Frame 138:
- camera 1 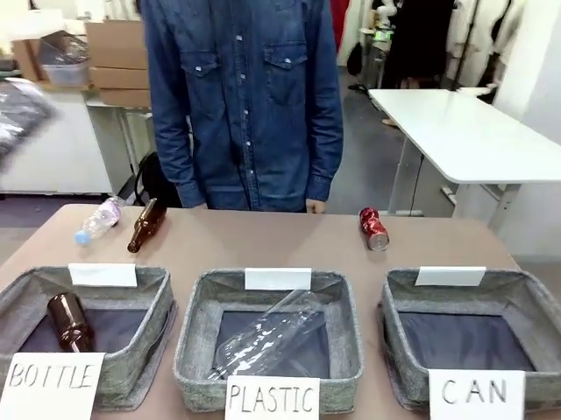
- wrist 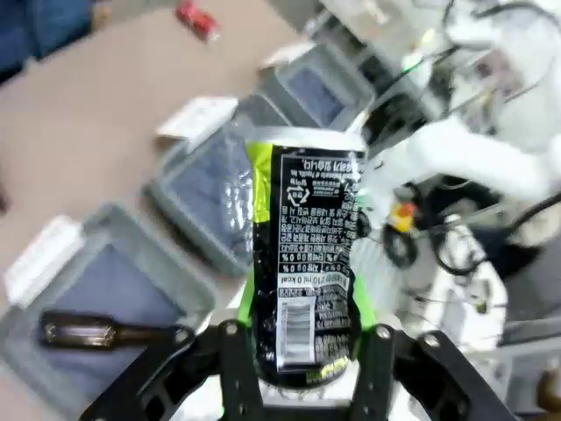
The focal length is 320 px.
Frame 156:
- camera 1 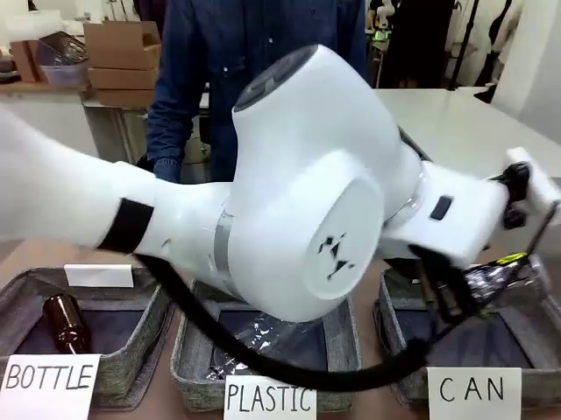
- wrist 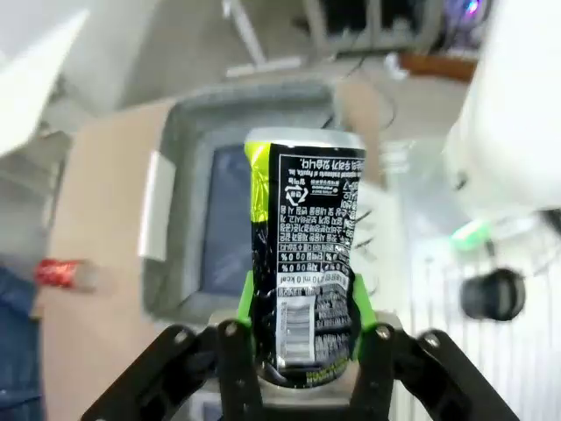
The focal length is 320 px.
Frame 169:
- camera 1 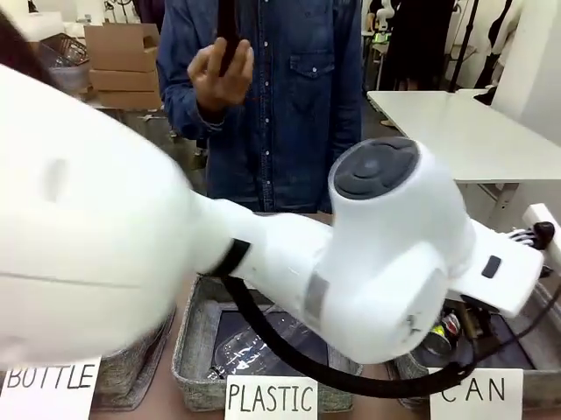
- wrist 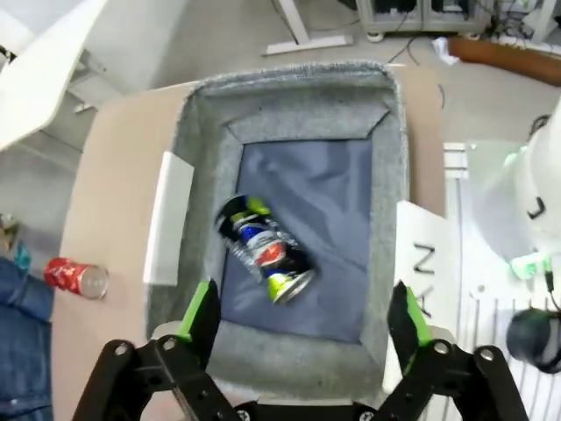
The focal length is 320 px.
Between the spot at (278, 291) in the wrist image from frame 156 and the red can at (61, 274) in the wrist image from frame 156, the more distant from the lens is the red can at (61, 274) in the wrist image from frame 156.
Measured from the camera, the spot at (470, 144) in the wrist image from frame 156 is 10.8 inches away.
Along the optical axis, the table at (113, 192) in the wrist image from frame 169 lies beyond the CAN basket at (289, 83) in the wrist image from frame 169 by 6.6 inches.
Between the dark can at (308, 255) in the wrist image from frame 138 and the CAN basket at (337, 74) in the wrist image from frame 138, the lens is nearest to the dark can.
